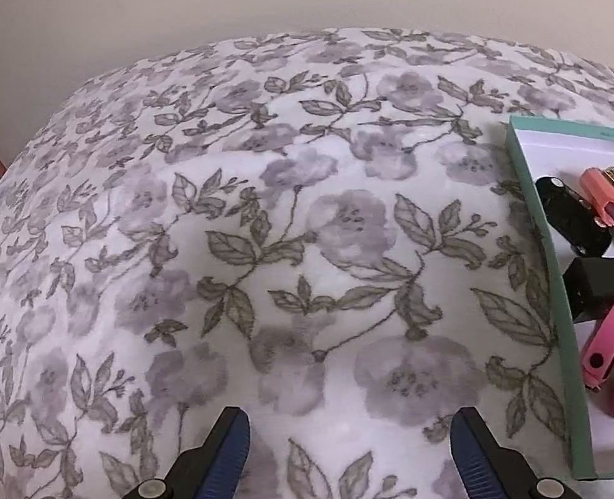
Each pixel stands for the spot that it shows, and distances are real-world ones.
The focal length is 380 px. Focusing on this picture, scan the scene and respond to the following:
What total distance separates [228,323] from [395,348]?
0.382 feet

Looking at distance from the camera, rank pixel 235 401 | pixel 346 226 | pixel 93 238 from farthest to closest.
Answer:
pixel 93 238, pixel 346 226, pixel 235 401

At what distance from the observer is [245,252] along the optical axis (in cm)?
29.7

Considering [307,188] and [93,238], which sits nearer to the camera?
[307,188]

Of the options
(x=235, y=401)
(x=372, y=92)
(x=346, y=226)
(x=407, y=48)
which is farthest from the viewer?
(x=407, y=48)

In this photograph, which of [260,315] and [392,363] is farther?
[260,315]

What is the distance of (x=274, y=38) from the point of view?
54.2cm

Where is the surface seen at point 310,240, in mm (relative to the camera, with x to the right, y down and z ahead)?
(2, -7, 289)

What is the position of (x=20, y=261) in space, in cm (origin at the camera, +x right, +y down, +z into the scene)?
(-36.1, -0.3, 38.2)

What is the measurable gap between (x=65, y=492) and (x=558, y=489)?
32.0cm

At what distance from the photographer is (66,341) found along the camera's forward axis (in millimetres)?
291

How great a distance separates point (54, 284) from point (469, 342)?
38.9 centimetres

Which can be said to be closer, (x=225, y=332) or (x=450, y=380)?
(x=450, y=380)

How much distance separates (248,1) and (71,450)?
65.0cm

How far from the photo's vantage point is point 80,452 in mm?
227

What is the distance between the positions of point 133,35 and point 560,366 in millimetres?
858

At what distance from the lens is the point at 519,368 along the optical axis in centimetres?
20.0

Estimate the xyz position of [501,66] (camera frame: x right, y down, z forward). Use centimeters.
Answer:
(22.8, -23.8, 39.0)

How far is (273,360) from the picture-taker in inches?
9.44

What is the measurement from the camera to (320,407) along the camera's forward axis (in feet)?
0.706

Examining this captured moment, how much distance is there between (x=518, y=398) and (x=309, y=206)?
0.211 meters

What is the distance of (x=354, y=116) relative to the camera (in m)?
0.370

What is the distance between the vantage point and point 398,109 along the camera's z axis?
0.366 m
